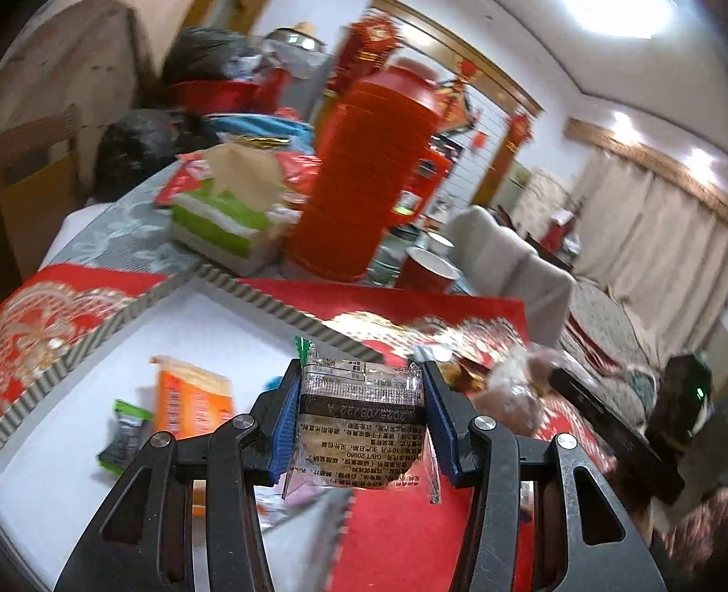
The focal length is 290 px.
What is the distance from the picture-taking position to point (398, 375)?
0.111 meters

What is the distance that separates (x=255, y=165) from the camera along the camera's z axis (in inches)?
13.11

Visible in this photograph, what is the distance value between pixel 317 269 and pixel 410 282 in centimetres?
13.5

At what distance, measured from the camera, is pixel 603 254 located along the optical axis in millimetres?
2459

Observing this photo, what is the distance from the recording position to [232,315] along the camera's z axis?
27.7 centimetres

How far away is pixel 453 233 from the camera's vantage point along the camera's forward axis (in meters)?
0.846

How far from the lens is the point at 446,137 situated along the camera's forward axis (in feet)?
9.088

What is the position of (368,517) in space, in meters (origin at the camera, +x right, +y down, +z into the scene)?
(0.004, 0.166, 0.169)

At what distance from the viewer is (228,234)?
1.037 feet

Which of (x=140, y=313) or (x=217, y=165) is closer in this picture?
(x=140, y=313)

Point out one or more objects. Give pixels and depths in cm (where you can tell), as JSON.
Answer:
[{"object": "clear-wrapped snack packet", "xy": [361, 416]}, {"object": "orange packet", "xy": [191, 400], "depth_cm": 15.2}, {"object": "small green-and-dark packet", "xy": [125, 430]}, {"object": "white tray", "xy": [109, 388]}]

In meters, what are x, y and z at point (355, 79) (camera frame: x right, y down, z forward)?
(-0.075, -2.024, 2.136)

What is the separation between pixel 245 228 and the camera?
0.321 metres

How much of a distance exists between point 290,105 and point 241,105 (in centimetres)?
73.4

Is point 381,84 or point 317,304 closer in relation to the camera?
point 381,84

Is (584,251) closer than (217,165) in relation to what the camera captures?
No

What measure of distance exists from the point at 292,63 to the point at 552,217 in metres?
3.273

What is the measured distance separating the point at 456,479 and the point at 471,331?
1.404 ft
